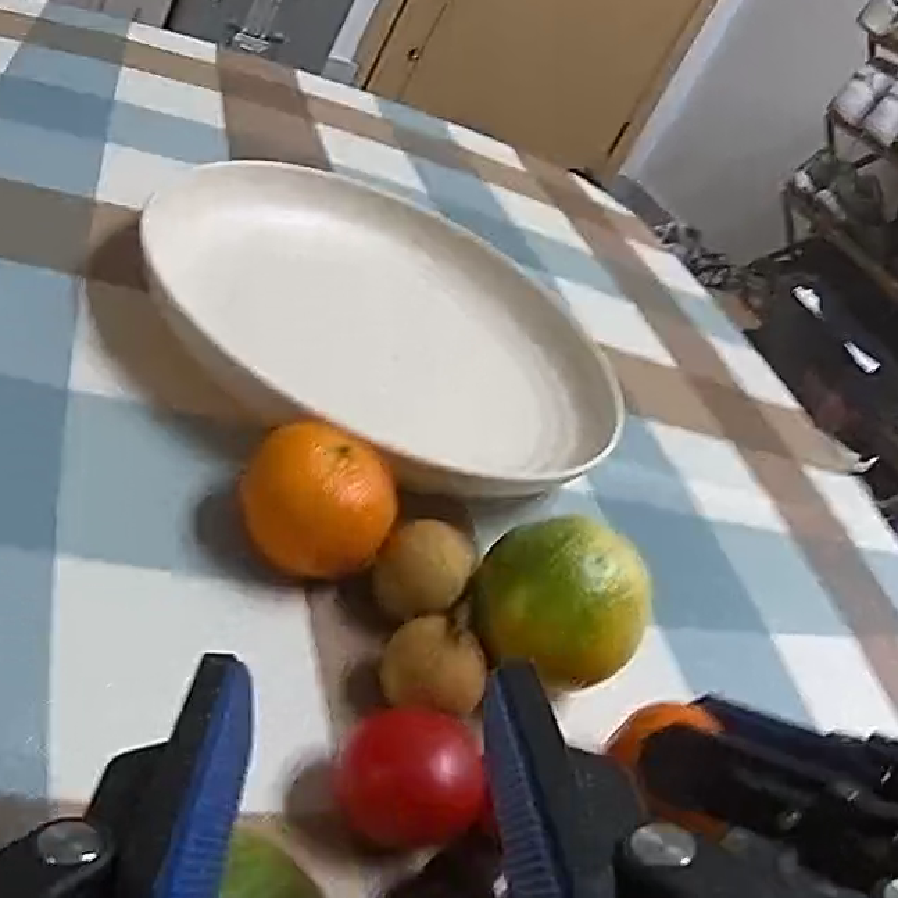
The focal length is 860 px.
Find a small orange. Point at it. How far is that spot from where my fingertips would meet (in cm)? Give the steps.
Where the fingertips would meet: at (368, 682), depth ≈ 13.1 cm
Small orange: at (319, 500), depth ≈ 23.7 cm
Forward = object depth - fingertip depth = 23.7 - 13.1 = 10.6 cm
Right of the fingertips ≈ -1.4 cm
Down from the fingertips ≈ -2.3 cm
Straight-line distance = √(forward² + right² + down²) = √(10.6² + (-1.4)² + (-2.3)²) = 10.9 cm
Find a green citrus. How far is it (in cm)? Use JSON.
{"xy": [558, 587], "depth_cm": 23.0}
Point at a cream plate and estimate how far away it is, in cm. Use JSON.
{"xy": [319, 293], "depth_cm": 38.3}
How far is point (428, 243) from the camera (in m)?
0.45
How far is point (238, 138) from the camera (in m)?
0.51
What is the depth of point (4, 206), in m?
0.34
